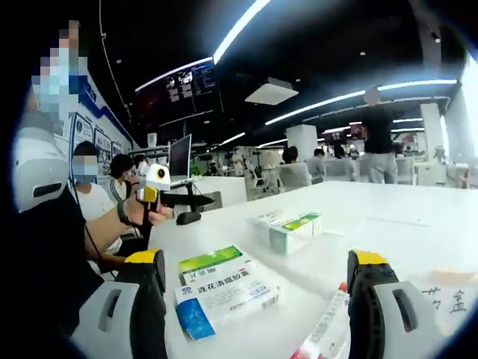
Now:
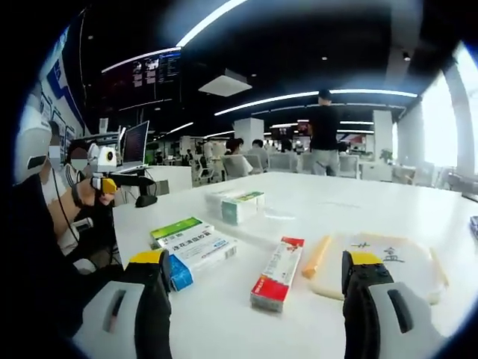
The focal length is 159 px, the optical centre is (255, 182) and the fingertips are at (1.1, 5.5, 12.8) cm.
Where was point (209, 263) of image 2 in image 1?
[238, 318]
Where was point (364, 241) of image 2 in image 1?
[434, 284]
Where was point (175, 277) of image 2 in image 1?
[191, 330]
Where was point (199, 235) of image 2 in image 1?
[234, 275]
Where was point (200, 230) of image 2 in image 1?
[237, 267]
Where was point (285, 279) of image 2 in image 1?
[332, 353]
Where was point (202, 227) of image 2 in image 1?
[241, 262]
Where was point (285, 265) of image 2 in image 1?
[337, 330]
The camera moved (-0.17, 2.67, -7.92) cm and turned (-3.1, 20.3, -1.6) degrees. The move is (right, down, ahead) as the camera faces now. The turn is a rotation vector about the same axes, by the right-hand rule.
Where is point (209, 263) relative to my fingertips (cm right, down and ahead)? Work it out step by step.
Match in image 1: (238, 318)
Lens distortion: too large to triangulate
Depth by eye ≈ 20.5 cm
Right of the camera ≈ -6.8 cm
Down from the camera ≈ 12.1 cm
Offset = (right, down, depth) - fingertips = (-6.8, 12.1, 20.5) - (1.1, 5.5, 12.8) = (-7.9, 6.6, 7.7) cm
Between the fingers? no
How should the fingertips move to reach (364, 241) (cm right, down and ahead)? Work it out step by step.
Match in image 1: (434, 284)
Lens distortion: too large to triangulate
Depth by eye ≈ 23.2 cm
Right of the camera ≈ 20.5 cm
Down from the camera ≈ 11.2 cm
Offset = (right, down, depth) - fingertips = (20.5, 11.2, 23.2) - (1.1, 5.5, 12.8) = (19.4, 5.7, 10.4) cm
Between the fingers? no
